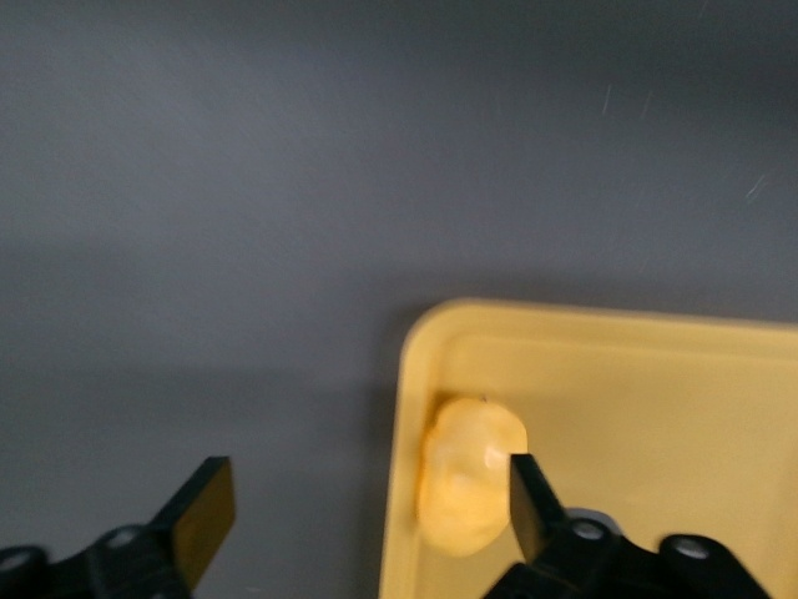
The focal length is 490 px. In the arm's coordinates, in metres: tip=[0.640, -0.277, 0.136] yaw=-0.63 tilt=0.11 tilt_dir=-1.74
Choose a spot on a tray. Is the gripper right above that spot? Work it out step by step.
Tray: pixel (661, 418)
Spot straight below the gripper: (375, 364)
Error right in the image: about 0.184 m
Error up in the image: about -0.042 m
Image right, in the arm's axes = (cos(yaw), sin(yaw)) = (cos(-0.63), sin(-0.63)) = (0.808, -0.589)
Image up, in the arm's axes = (-sin(yaw), cos(yaw)) = (0.589, 0.808)
Move = error right * image right + error up * image up = 0.184 * (0.808, -0.589) + (-0.042) * (0.589, 0.808) = (0.124, -0.142) m
New position = tip + move = (0.640, -0.277) + (0.124, -0.142) = (0.764, -0.419) m
Distance to move = sqrt(0.124^2 + (-0.142)^2) = 0.189 m
Lined up (within 0.02 m)? 0.189 >= 0.02, so no
